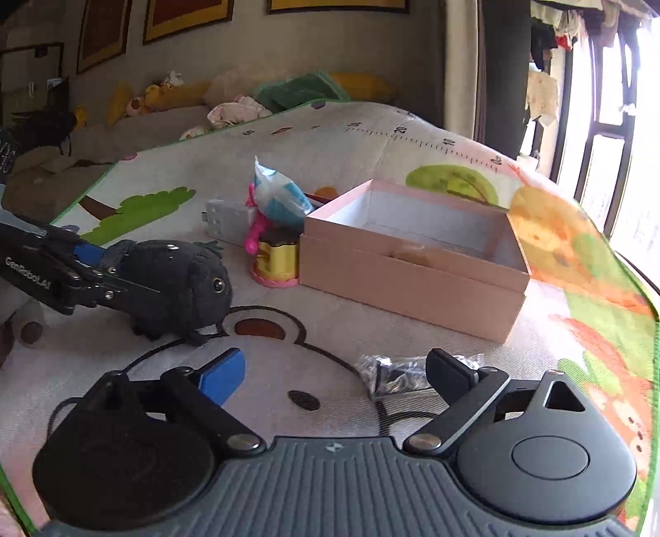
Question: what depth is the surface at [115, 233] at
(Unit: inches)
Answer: 14.8 inches.

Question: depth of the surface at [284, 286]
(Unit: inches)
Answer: 11.3 inches.

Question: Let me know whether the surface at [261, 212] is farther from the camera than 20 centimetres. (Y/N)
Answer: Y.

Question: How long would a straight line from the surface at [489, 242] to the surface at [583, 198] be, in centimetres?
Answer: 309.6 centimetres.

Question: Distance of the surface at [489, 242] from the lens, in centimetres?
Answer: 38.0 centimetres.

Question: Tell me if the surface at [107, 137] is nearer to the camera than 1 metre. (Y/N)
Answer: N.

